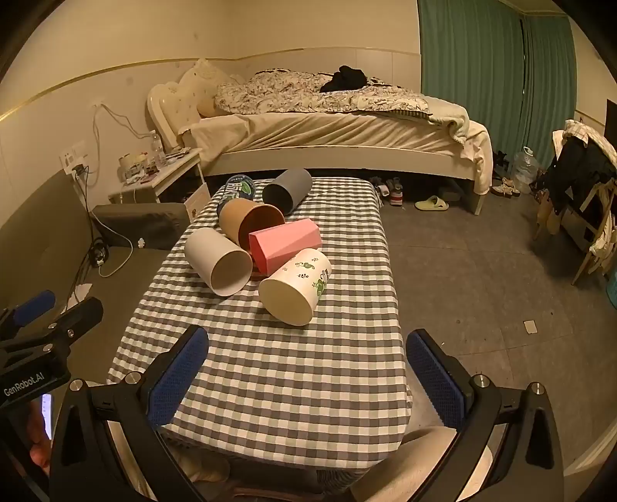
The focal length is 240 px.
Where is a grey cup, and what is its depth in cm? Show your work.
Pixel: (285, 192)
Edge pixels: (276, 178), (301, 201)
Apparent size = √((301 − 276)² + (201 − 178)²) = 34 px
True size ≈ 6.5 cm
Distance = focal length × true size / apparent size = 240 × 6.5 / 34 = 45.9 cm
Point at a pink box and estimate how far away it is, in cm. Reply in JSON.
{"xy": [273, 246], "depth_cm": 31.2}
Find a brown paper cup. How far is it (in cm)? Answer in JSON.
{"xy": [243, 216], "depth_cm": 32.5}
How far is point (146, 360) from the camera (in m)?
0.245
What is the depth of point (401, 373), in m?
0.225
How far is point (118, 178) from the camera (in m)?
0.961
